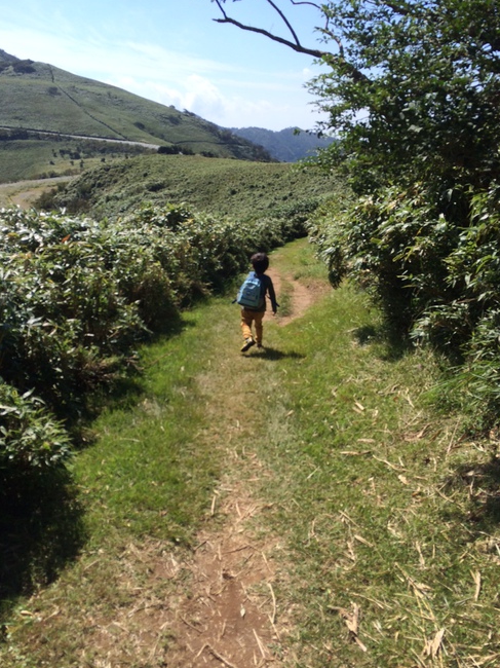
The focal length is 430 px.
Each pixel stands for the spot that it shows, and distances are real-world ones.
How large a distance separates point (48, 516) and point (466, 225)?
550 centimetres

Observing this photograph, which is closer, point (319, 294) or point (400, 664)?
point (400, 664)

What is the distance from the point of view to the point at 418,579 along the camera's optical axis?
3.14 m

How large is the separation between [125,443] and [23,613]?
2051mm

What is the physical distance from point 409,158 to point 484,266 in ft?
4.66

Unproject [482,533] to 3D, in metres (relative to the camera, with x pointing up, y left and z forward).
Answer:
(-1.55, -1.80, 3.32)

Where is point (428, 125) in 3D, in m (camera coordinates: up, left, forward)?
(1.50, -1.28, 3.10)

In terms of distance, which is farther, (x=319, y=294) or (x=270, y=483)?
(x=319, y=294)

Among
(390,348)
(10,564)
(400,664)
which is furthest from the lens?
(390,348)

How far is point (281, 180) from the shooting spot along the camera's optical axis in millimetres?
46141

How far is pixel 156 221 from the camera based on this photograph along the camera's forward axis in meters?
11.8

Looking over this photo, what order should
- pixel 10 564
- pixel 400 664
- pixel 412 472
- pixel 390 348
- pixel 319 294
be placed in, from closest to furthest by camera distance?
pixel 400 664 < pixel 10 564 < pixel 412 472 < pixel 390 348 < pixel 319 294

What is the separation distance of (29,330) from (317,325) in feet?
16.8

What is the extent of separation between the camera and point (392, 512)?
149 inches

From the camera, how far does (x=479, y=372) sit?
13.4ft

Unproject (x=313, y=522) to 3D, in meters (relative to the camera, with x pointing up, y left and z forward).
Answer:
(-1.70, -0.57, 3.86)

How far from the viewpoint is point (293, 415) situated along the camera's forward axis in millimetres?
5562

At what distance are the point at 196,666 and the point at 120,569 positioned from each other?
37.6 inches

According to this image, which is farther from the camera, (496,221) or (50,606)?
(496,221)

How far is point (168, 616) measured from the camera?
10.2 feet

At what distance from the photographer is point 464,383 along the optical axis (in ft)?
14.8

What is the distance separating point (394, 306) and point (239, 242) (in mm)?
8204

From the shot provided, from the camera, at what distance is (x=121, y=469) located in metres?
4.49
